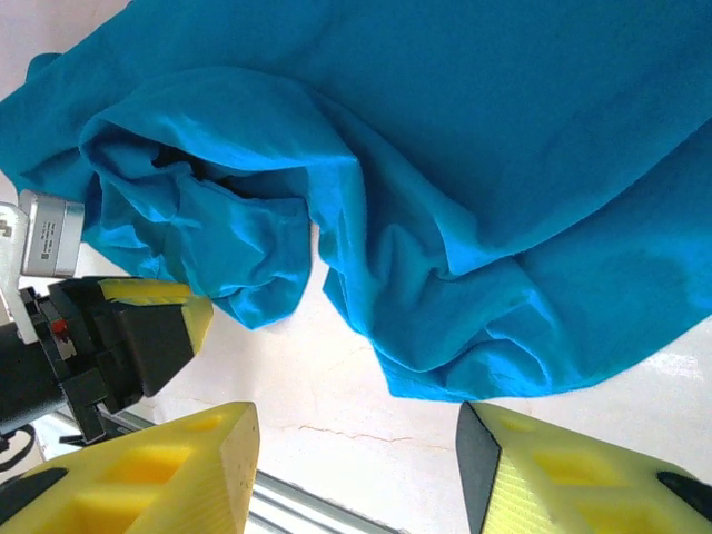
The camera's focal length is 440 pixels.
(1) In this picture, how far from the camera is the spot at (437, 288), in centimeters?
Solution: The camera is separated from the spot at (437, 288) by 21.0 centimeters.
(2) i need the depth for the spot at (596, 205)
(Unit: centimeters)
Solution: Looking through the camera, the spot at (596, 205) is about 15.8 centimeters away.
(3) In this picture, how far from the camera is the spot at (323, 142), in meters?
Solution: The camera sees the spot at (323, 142) at a depth of 0.190 meters.
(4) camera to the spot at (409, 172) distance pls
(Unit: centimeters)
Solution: From the viewpoint of this photo, the spot at (409, 172) is 19.3 centimeters away.
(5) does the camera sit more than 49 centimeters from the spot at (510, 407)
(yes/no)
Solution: no
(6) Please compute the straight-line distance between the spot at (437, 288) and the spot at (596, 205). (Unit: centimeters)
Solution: Between the spot at (437, 288) and the spot at (596, 205), the distance is 7.8 centimeters.
